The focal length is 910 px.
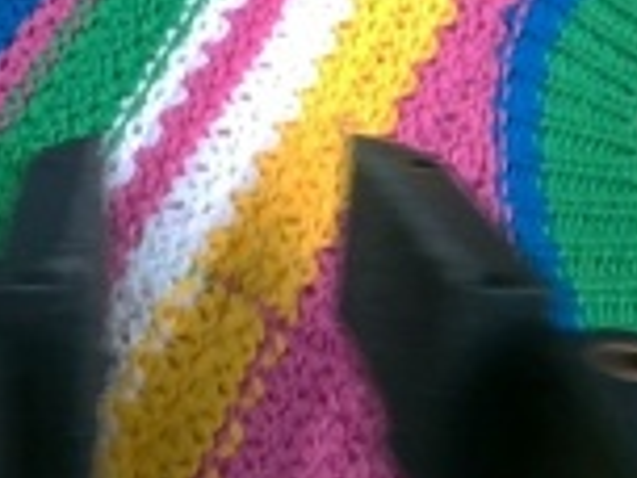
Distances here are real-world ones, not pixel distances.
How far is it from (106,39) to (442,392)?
73mm

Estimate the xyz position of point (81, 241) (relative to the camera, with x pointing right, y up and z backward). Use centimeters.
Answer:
(-2.1, 0.0, -7.9)

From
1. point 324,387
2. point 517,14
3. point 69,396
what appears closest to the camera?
point 69,396

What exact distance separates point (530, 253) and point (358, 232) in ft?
0.093

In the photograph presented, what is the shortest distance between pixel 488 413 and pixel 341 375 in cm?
2.7

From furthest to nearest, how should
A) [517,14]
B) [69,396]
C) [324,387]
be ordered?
[517,14] > [324,387] > [69,396]

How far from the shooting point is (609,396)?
0.069m

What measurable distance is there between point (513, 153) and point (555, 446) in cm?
6.8

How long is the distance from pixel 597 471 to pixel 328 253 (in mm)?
52

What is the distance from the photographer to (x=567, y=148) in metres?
0.138

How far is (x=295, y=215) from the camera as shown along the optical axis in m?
0.124

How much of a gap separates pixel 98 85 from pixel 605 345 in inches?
3.02

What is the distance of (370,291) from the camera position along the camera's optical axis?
0.094 meters

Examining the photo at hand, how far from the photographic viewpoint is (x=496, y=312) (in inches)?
3.02

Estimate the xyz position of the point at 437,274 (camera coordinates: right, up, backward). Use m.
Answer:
(0.009, -0.003, -0.079)

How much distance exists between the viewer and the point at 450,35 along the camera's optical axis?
137mm

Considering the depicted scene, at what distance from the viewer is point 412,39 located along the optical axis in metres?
0.136

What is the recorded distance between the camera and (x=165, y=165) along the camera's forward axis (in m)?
0.123

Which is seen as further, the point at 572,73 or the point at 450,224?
the point at 572,73

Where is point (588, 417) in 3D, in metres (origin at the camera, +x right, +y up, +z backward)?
(0.018, -0.012, -0.067)

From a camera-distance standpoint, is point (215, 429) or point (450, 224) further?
point (215, 429)

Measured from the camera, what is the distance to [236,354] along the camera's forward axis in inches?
4.49
